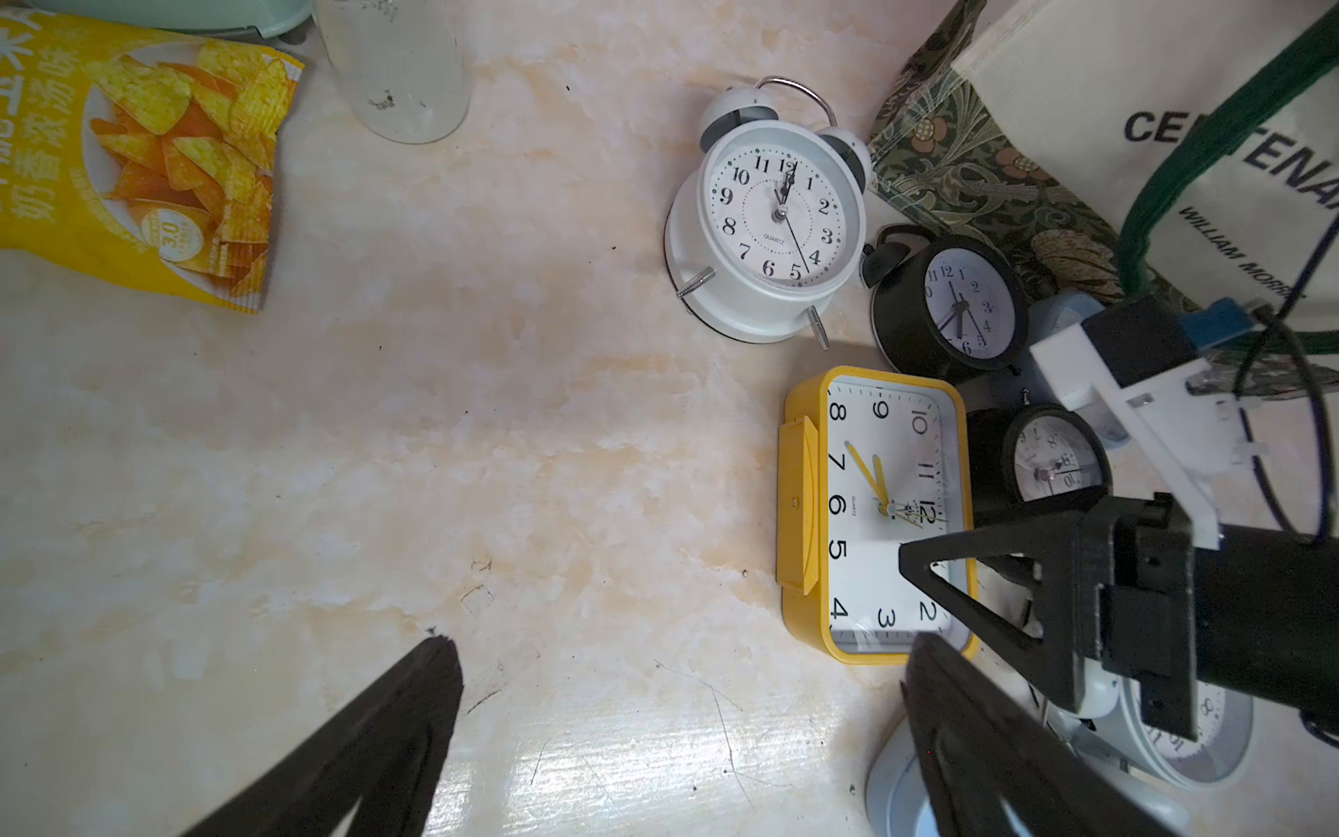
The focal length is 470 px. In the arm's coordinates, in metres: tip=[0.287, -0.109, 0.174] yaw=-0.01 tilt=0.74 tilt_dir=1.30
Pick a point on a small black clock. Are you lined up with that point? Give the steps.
Small black clock: at (1052, 464)
Where the gripper would land if lowered straight down: (604, 577)
Error right in the picture ≈ 0.274 m
Error up in the picture ≈ 0.059 m
Picture right, in the arm's axes = (cos(yaw), sin(yaw)) = (cos(-0.01), sin(-0.01)) = (1.000, -0.010)
Picture up, in the arm's axes = (-sin(yaw), cos(yaw)) = (0.010, 1.000)
Move = error right × picture right + error up × picture up = 0.274 × (1.000, -0.010) + 0.059 × (0.010, 1.000) = (0.275, 0.056) m
Target = tip + move = (0.287, -0.109) + (0.275, 0.056) = (0.562, -0.053) m
Length of the move = √(0.275² + 0.056²) = 0.281 m
Lined up (within 0.02 m)? 0.281 ≥ 0.02, so no
